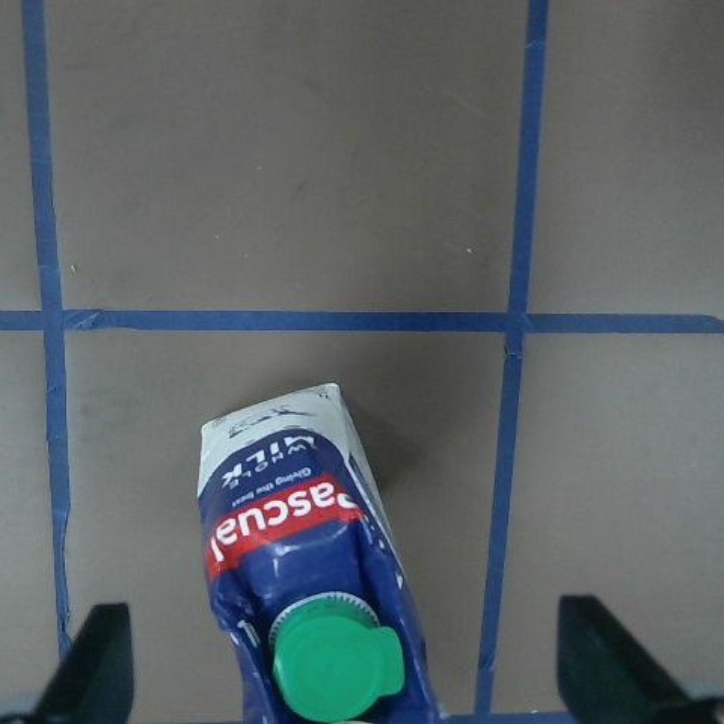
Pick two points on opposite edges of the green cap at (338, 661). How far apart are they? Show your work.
True size ≈ 3.4 cm
Opposite edges: (273, 661), (401, 661)
Apparent size = 401 - 273 = 128 px
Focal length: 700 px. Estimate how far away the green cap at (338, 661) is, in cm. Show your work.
Depth = focal length * true size / apparent size = 700 * 3.4 / 128 = 18.6 cm
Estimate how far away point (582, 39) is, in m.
0.338
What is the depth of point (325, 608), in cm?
19.1
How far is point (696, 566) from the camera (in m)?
0.403
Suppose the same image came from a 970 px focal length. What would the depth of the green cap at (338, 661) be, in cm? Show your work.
Depth = focal length * true size / apparent size = 970 * 3.4 / 128 = 25.8 cm
